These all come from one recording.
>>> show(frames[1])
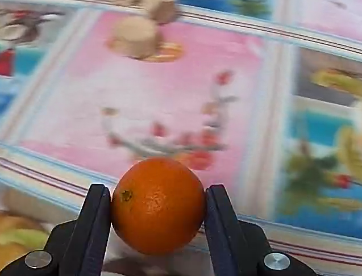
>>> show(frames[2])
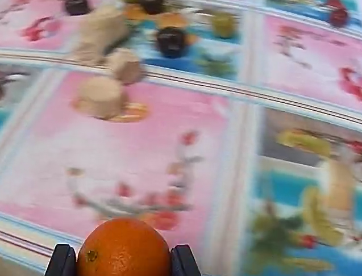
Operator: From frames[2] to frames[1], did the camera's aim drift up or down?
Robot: down
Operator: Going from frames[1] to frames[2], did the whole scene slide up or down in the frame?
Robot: down
